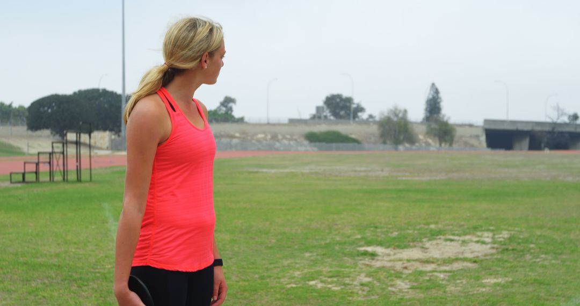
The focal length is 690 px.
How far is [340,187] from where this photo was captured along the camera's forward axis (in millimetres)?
23031

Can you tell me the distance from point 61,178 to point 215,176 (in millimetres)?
6124

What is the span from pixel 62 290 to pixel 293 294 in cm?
243

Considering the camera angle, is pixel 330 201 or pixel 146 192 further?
pixel 330 201

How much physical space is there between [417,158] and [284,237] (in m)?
46.4

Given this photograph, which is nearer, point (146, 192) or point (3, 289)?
point (146, 192)

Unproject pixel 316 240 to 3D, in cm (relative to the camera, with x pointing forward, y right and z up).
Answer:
(1088, 41, -138)

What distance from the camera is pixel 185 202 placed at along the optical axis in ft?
8.49

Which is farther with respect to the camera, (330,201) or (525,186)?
(525,186)

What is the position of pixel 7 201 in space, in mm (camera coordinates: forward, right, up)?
(17047, -6987, -1190)

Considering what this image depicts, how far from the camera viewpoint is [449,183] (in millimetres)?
25219

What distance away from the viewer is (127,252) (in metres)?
2.52

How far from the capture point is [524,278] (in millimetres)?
7926

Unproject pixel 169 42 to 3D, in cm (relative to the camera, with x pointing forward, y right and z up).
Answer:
(260, -45, 42)

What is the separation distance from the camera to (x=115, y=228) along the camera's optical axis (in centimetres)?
1221

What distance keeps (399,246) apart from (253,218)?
166 inches

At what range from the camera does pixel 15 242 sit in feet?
34.2

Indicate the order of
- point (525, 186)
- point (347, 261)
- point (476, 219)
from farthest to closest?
point (525, 186) → point (476, 219) → point (347, 261)

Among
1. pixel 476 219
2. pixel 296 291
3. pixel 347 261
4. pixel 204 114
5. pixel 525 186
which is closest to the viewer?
pixel 204 114

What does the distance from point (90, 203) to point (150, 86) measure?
14496 mm

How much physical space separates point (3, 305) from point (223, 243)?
4.30m

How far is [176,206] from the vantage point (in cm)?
257

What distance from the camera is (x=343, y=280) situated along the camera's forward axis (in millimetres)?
7848
